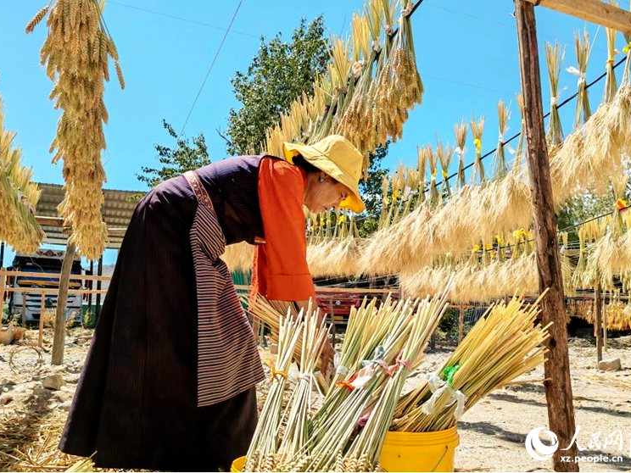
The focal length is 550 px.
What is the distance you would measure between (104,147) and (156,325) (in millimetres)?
3326

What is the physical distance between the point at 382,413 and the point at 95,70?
11.5ft

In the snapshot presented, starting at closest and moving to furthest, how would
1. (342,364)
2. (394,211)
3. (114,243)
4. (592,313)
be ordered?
(342,364) < (394,211) < (114,243) < (592,313)

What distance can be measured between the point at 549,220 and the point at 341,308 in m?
9.78

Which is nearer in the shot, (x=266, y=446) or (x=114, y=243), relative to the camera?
(x=266, y=446)

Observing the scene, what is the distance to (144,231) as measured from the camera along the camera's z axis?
1.66m

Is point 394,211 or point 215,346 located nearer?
point 215,346

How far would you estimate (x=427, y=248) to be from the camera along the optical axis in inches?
238

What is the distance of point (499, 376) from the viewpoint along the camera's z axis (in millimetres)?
1403

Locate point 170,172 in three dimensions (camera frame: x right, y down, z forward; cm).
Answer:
(-384, -170, 1476)

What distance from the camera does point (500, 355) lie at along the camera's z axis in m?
1.40

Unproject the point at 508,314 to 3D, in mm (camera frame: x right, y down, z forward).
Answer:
(509, 205, 1457)

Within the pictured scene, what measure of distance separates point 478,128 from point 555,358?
3.57 metres

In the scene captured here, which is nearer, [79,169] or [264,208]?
[264,208]

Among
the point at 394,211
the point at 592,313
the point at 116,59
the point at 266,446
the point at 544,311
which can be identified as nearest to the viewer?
the point at 266,446

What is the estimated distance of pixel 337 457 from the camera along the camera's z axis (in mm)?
1110

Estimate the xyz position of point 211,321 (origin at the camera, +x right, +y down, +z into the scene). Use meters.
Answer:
(-0.30, 0.24, 1.59)

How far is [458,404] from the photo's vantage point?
1.30m

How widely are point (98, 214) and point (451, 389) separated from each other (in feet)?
15.2

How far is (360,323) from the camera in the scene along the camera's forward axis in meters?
1.53

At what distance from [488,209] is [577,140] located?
1.16 meters

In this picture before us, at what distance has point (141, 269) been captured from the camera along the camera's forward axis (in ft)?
5.32

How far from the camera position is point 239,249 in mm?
6763
